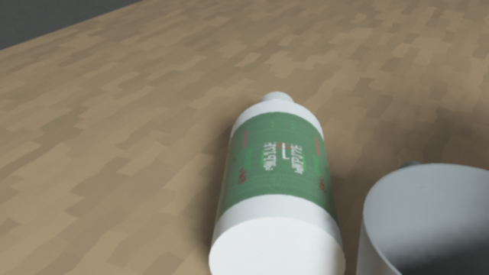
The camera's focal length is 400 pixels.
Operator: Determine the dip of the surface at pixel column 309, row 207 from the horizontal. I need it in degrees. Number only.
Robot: 27
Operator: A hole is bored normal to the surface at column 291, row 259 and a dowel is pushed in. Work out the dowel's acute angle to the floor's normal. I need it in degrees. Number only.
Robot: 90
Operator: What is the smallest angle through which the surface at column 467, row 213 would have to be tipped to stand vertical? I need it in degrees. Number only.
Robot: 3
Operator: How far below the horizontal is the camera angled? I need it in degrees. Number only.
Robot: 33
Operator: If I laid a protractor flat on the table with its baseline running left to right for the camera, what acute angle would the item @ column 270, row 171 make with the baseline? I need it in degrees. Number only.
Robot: 86
